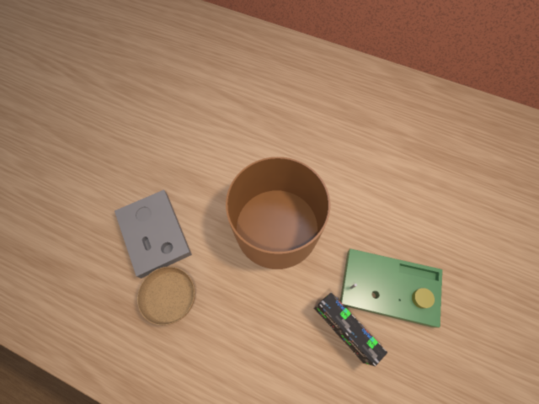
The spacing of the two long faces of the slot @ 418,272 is 2 cm.
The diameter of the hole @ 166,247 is 3 cm.
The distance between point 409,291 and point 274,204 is 36 cm.
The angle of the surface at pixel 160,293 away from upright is 90°.
